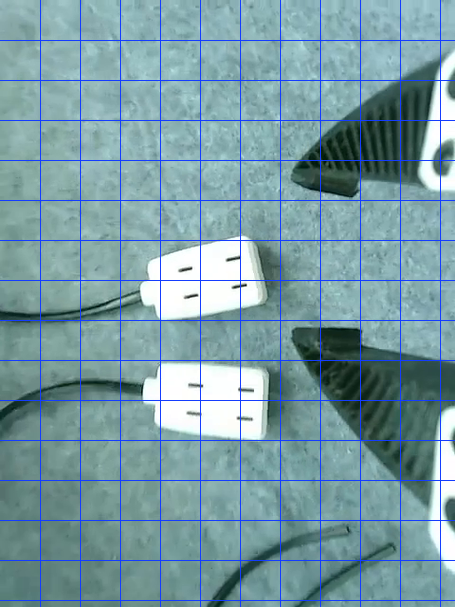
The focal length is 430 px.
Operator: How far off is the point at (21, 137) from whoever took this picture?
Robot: 22 centimeters.
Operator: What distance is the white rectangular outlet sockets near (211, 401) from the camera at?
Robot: 19 centimeters.
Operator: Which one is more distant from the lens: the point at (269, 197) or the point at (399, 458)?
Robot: The point at (269, 197).
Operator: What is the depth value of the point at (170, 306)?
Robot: 19 centimeters.
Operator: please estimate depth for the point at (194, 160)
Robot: 21 centimeters.
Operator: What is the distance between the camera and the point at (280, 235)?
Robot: 20 centimeters.
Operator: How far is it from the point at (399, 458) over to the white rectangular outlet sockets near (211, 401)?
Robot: 11 centimeters.
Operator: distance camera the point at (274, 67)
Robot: 20 centimeters.
